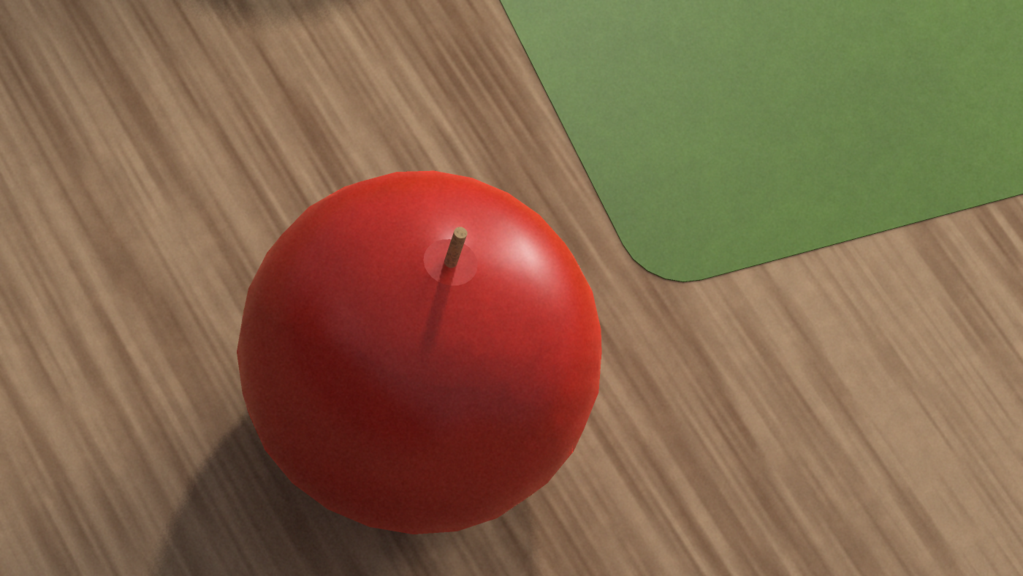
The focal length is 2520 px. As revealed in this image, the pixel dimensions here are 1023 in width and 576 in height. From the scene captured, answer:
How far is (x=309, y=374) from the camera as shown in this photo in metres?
0.47

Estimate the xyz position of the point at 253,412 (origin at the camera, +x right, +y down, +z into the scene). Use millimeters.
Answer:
(-50, 24, 489)

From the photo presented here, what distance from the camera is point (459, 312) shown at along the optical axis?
1.538 feet

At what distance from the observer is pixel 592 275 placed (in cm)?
55.9

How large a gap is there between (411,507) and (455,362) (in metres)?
0.03

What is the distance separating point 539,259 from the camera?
48.2 cm

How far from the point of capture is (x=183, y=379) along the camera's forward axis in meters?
0.52

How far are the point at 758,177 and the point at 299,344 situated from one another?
0.497 ft

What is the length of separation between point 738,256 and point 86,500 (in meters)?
0.16

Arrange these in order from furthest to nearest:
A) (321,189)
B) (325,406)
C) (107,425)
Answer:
(321,189) > (107,425) > (325,406)

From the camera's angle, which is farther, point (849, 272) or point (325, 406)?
point (849, 272)

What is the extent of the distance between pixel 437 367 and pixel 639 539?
82 mm

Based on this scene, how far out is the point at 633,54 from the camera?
59.5 centimetres

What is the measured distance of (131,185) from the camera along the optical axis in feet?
1.79

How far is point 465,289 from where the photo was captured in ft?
1.54

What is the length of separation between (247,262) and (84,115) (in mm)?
51

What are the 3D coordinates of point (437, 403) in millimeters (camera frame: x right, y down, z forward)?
(-14, 21, 466)

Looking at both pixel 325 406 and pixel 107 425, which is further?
pixel 107 425

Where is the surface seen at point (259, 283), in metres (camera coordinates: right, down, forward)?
(-0.049, -0.001, 0.487)

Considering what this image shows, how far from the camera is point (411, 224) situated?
47.7 centimetres

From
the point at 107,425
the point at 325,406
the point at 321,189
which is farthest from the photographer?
the point at 321,189

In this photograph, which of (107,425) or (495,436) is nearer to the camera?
(495,436)

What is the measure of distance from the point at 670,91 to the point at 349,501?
15.5cm
